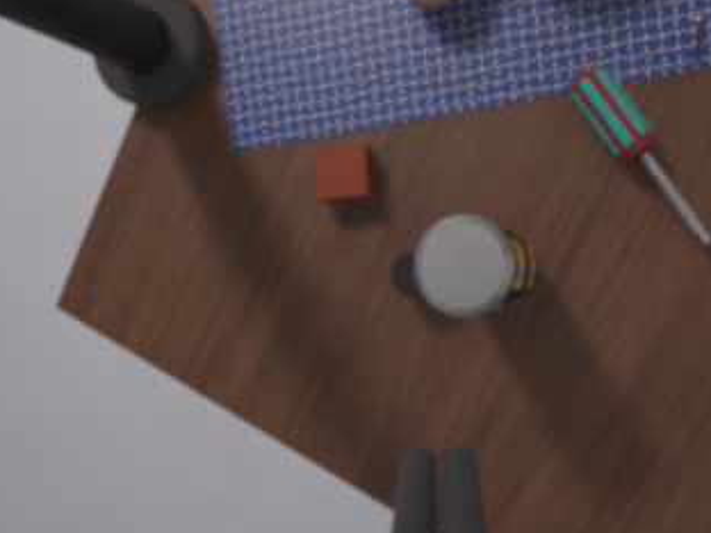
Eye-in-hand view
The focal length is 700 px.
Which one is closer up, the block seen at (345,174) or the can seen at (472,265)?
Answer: can
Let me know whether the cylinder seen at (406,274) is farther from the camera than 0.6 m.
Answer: No
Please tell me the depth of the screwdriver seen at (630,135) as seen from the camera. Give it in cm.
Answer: 43.6
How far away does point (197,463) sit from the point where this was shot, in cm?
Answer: 153.9
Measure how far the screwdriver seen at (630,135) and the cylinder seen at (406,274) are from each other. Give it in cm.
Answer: 16.8
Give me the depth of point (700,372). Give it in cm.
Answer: 44.1
